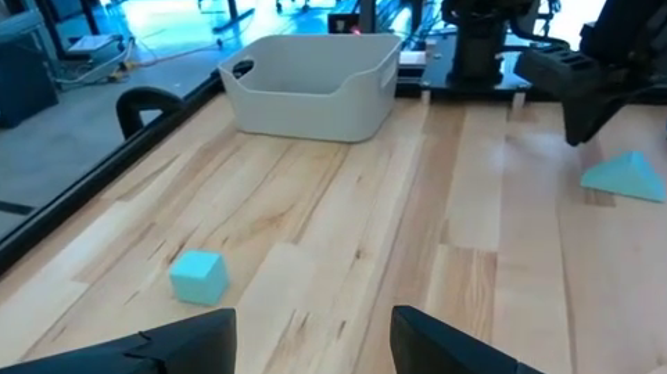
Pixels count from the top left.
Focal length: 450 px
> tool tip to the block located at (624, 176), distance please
about 43.2 cm
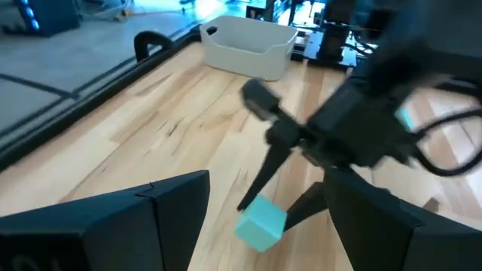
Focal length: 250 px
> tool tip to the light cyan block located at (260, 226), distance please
about 10.9 cm
